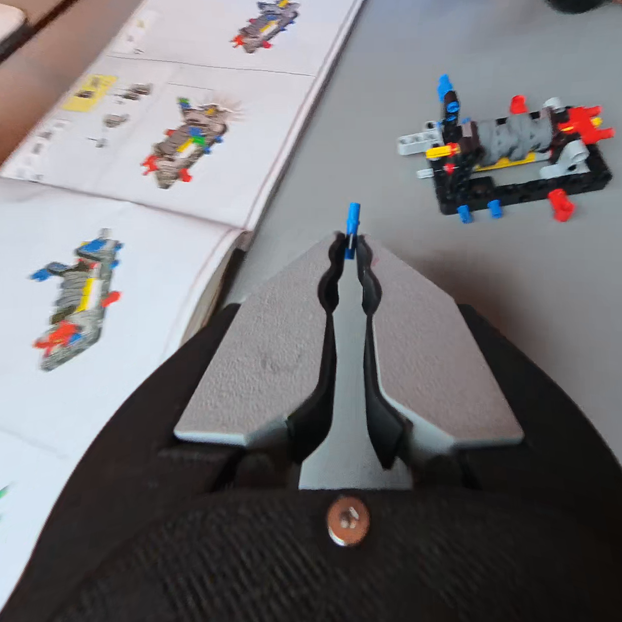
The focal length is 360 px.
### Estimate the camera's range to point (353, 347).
17.1 cm

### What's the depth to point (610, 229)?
16.2 cm

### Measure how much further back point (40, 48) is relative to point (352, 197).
11.8 cm

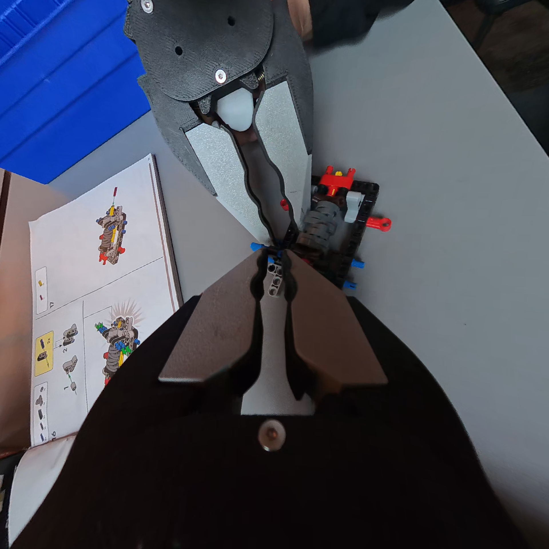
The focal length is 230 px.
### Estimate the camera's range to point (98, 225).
26.5 cm

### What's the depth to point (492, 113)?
16.4 cm

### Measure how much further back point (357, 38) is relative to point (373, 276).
4.9 cm

